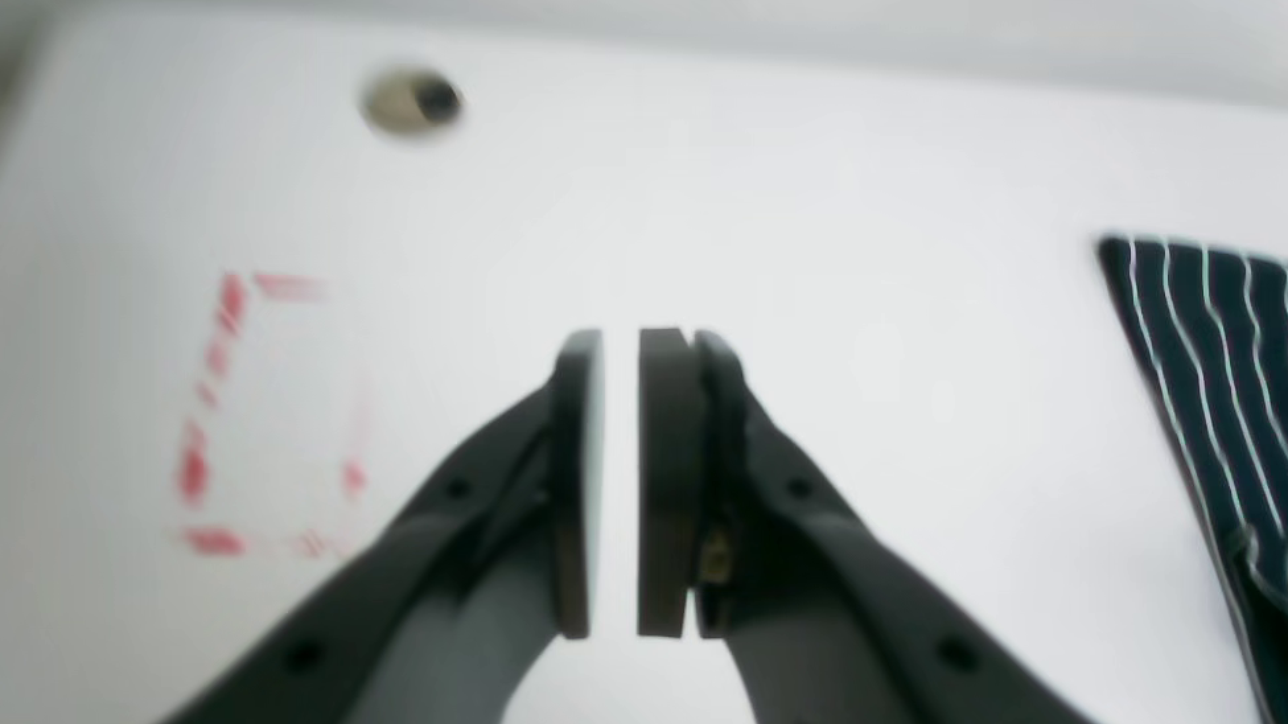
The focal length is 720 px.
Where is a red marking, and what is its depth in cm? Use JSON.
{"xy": [283, 284], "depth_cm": 39.8}
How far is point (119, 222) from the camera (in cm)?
40.4
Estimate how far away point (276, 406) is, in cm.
36.8
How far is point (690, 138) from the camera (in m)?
0.478
